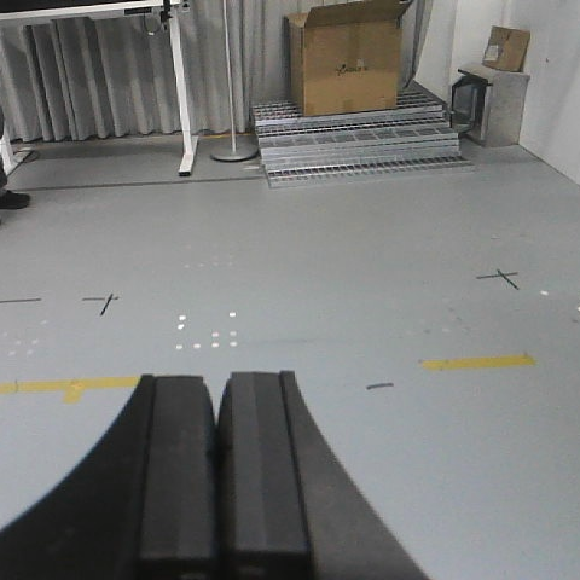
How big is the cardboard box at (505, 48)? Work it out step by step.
Physical span ≈ 18.5 cm
Edges: (488, 44), (524, 53)
Span in the image = √((524 - 488)² + (53 - 44)²) = 37 px
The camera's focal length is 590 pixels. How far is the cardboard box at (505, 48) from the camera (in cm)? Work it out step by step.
Distance = focal length × physical span / span in the image = 590 × 18.5 / 37 = 295.0 cm
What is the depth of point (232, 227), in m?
2.43
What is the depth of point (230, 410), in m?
0.12
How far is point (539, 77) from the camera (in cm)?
283.8
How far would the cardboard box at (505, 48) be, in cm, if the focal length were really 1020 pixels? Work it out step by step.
Distance = focal length × physical span / span in the image = 1020 × 18.5 / 37 = 510.0 cm
